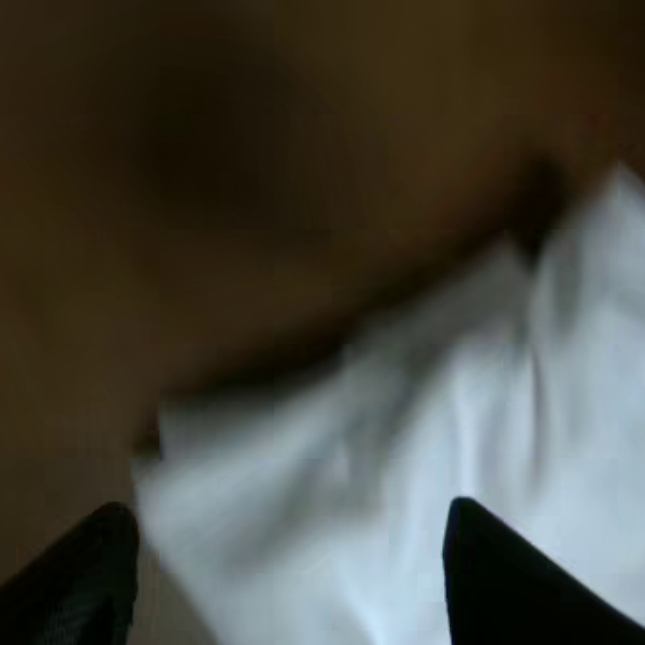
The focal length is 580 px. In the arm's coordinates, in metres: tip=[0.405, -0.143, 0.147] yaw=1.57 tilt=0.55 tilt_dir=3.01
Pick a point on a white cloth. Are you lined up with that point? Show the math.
White cloth: pixel (547, 395)
Going straight down, the gripper lands at: (247, 434)
Gap right in the picture ≈ 0.121 m
Gap up in the picture ≈ 0.018 m
Picture right, in the arm's axes = (cos(yaw), sin(yaw)) = (cos(1.57), sin(1.57)) = (0.001, 1.000)
Picture up, in the arm's axes = (-sin(yaw), cos(yaw)) = (-1.000, 0.001)
Move = gap right · picture right + gap up · picture up = 0.121 · (0.001, 1.000) + 0.018 · (-1.000, 0.001) = (-0.018, 0.121) m
New position = tip + move = (0.405, -0.143) + (-0.018, 0.121) = (0.387, -0.022) m
Length of the move = √((-0.018)² + 0.121²) = 0.122 m
Lined up (within 0.02 m)? 0.122 ≥ 0.02, so no
